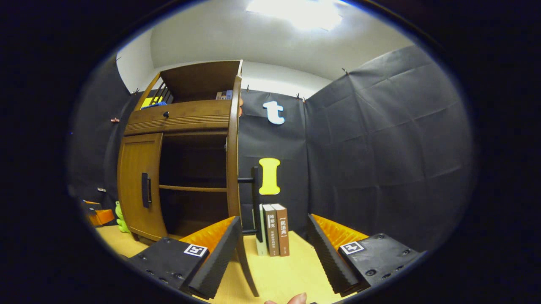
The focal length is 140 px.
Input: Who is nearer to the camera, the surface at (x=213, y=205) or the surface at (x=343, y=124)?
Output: The surface at (x=213, y=205)
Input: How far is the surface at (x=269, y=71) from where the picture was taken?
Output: 81.9 inches
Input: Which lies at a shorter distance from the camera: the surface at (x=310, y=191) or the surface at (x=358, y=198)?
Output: The surface at (x=358, y=198)
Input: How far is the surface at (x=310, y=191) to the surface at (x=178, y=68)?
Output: 60.2 inches
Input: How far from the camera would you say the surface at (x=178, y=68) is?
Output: 22.7 inches
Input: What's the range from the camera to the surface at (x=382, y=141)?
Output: 24.3 inches
